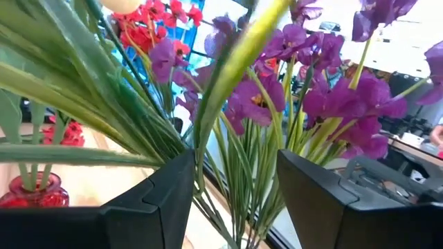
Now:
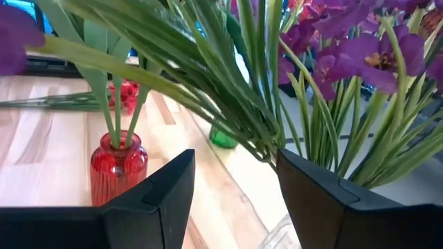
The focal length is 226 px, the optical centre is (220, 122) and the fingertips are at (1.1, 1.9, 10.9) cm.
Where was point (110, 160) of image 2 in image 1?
[21, 204]
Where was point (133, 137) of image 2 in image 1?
[51, 178]
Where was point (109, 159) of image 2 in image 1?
[20, 203]
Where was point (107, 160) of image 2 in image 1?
[17, 205]
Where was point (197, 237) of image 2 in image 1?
out of view
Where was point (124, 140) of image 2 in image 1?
[40, 182]
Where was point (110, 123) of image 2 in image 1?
[23, 166]
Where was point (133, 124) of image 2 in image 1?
[51, 162]
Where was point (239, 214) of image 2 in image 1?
out of view
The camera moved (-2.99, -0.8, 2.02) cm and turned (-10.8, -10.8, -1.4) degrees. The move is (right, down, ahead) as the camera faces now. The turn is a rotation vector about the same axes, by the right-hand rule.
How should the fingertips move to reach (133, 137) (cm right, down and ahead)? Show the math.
Match in image 1: (51, 178)
Lens distortion: small, but the shift is too small to rely on once the turn is undone
Estimated depth ~ 21.1 cm
Right of the camera = (x - centre x) * depth / focal length = (133 - 220) * 21.1 / 226 = -8.1 cm
Down from the camera = (y - centre y) * depth / focal length = (137 - 122) * 21.1 / 226 = 1.4 cm
From the fingertips = (right, down, depth) - fingertips = (-8.1, 1.4, 21.1) - (1.1, 1.9, 10.9) = (-9.2, -0.5, 10.2) cm
Would closing now pinch that exact spot? no
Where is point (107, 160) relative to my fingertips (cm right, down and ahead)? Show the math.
Match in image 1: (17, 205)
Lens distortion: small, but the shift is too small to rely on once the turn is undone
Estimated depth ~ 20.2 cm
Right of the camera = (x - centre x) * depth / focal length = (107 - 220) * 20.2 / 226 = -10.1 cm
Down from the camera = (y - centre y) * depth / focal length = (160 - 122) * 20.2 / 226 = 3.4 cm
From the fingertips = (right, down, depth) - fingertips = (-10.1, 3.4, 20.2) - (1.1, 1.9, 10.9) = (-11.2, 1.5, 9.3) cm
Would closing now pinch that exact spot? no
